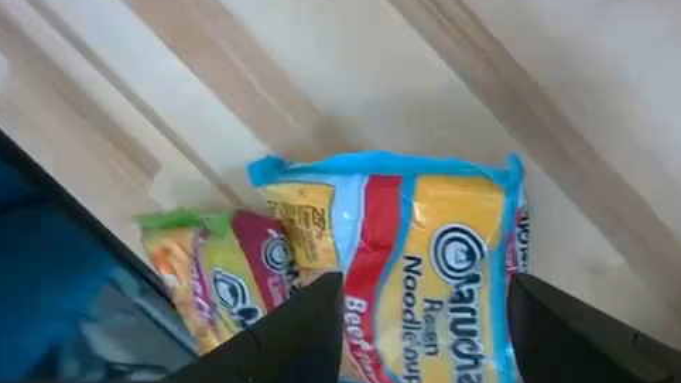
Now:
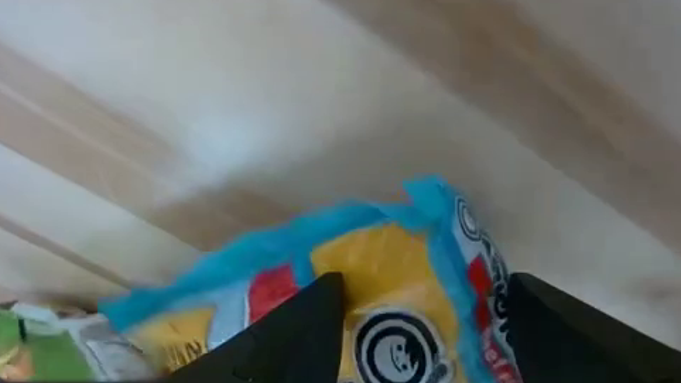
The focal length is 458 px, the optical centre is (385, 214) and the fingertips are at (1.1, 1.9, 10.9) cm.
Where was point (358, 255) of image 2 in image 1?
[453, 189]
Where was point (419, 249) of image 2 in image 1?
[497, 197]
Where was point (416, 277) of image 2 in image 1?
[487, 212]
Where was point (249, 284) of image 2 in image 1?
[365, 181]
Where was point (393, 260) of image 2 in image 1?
[477, 199]
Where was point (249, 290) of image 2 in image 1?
[364, 186]
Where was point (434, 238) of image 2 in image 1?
[509, 193]
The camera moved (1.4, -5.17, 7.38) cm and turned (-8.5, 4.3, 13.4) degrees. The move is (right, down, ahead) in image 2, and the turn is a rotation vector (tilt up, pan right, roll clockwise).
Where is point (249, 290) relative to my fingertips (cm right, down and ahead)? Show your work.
Same point in image 1: (364, 186)
Lens distortion: small
With the camera's turn undone = (364, 186) rotated by (8.5, -4.3, -13.4) degrees = (315, 127)
Shift in y = 127 − 290 = -163 px
Pixels from centre = 127 − 214 = -87 px
Depth = (focal length × move down − pixels from centre × move ahead) ÷ shift = (458 × (-5.17) − (-87) × 7.38) ÷ (-163) = (-2367.86 − (-642.06)) ÷ (-163) = -1725.8 ÷ (-163) = 10.6 cm
Right of the camera = (x − centre x) × depth ÷ focal length = (249 − 385) × 10.6 ÷ 458 = -3.1 cm
Down from the camera = (y − centre y) × depth ÷ focal length = (290 − 214) × 10.6 ÷ 458 = 1.8 cm
From the fingertips = (right, down, depth) − fingertips = (-3.1, 1.8, 10.6) − (1.1, 1.9, 10.9) = (-4.2, -0.1, -0.3) cm
Between the fingers? maybe
